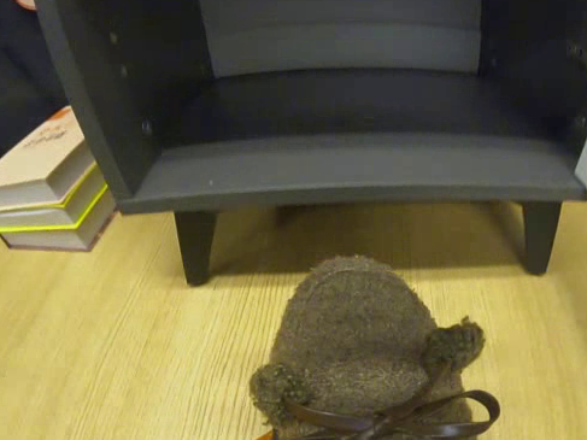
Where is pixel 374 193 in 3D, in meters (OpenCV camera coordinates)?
(0.050, -0.020, 0.242)

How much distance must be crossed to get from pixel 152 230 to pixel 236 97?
186 millimetres

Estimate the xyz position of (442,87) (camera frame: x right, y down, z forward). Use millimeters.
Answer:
(159, -169, 386)

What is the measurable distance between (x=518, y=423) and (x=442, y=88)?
1.200 ft

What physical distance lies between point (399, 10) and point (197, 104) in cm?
27.1

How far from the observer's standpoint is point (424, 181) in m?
0.239

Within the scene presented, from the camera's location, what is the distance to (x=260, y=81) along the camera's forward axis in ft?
1.428

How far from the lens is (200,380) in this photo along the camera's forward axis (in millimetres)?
254

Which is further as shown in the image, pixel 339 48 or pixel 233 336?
pixel 339 48

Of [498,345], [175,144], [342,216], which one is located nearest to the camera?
[498,345]

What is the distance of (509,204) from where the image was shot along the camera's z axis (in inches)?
15.20

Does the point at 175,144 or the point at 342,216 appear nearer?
the point at 175,144

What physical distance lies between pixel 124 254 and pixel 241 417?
23.4 centimetres

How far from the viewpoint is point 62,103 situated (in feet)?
2.198

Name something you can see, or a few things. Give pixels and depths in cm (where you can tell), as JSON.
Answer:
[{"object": "wooden table", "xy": [60, 370], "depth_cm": 26.6}, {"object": "shoe cabinet", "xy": [348, 171], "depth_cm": 25.5}, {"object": "brown fuzzy shoe", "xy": [368, 370]}]

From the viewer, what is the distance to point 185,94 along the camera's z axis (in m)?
0.359

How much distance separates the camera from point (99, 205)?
409 millimetres

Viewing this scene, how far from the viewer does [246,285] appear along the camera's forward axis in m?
0.328
